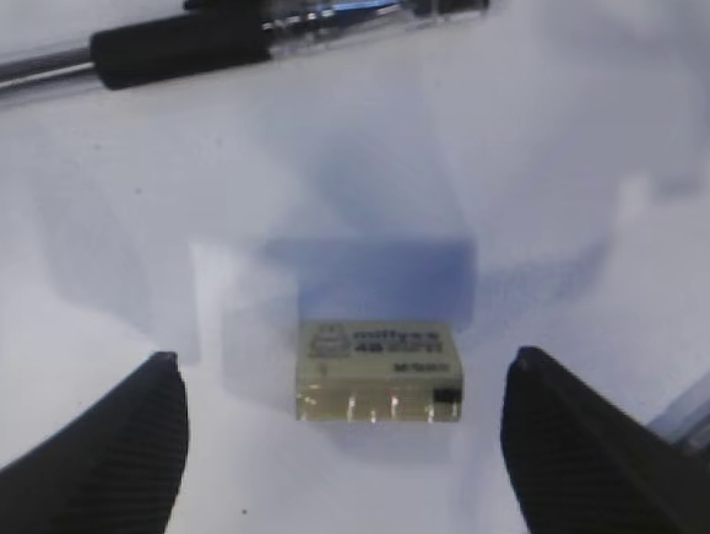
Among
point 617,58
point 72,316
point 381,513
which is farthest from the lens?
point 381,513

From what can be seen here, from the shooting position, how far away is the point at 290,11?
0.330 feet

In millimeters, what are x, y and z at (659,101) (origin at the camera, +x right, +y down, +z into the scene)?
(58, -32, 115)

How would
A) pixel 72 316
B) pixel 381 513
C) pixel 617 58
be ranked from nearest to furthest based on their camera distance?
pixel 617 58, pixel 72 316, pixel 381 513

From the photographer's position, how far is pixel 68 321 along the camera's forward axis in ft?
0.434

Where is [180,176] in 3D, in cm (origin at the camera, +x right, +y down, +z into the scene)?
(-3.5, -1.8, 12.0)

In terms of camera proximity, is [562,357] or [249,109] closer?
[249,109]

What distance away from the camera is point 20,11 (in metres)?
0.107

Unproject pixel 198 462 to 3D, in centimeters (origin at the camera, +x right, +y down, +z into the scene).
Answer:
(-3.8, 4.7, 14.8)

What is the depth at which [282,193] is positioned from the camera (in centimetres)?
12.1

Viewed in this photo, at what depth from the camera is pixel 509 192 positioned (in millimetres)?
122

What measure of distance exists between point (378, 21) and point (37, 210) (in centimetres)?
7.8

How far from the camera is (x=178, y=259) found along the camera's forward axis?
0.416ft

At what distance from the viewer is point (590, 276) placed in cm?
13.0

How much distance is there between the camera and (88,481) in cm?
7.7

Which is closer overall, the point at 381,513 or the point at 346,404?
the point at 346,404

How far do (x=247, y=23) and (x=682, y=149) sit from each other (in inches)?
3.40

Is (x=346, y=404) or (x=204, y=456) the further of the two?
(x=204, y=456)

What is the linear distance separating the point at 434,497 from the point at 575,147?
91mm

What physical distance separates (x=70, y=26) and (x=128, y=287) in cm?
5.3

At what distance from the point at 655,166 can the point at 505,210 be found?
0.030 metres

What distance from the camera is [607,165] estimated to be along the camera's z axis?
120 mm

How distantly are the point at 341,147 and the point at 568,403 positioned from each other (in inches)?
2.42
